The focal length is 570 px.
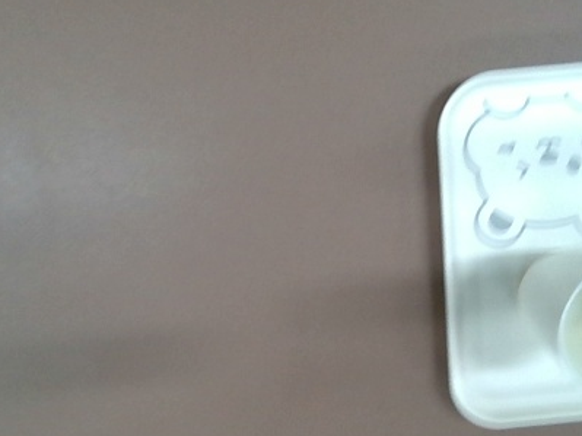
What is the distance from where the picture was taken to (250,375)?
36.6 centimetres

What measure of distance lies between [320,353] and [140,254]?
0.433 feet

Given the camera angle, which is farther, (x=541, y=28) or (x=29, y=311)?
(x=29, y=311)

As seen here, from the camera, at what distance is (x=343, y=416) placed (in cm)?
36.7

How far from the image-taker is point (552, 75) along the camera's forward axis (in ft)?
1.122

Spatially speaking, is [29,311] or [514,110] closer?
[514,110]

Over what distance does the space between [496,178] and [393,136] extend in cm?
6.9

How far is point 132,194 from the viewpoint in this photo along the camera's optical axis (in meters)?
0.358

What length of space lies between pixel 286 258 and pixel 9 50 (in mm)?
210

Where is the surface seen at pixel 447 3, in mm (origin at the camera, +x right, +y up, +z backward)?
(93, 126, -344)

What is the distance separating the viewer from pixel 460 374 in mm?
357

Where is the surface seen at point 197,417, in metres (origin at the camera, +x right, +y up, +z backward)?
(-0.063, -0.134, -0.370)

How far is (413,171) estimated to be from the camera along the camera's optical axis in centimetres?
35.2

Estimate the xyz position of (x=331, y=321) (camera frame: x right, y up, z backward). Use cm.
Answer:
(2.7, -6.7, -36.2)

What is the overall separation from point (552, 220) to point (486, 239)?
43 millimetres

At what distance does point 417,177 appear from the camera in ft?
1.157

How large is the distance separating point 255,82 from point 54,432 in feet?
0.876

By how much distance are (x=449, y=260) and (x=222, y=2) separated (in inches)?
8.21

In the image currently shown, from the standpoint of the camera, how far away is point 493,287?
0.354 meters

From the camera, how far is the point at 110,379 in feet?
1.211
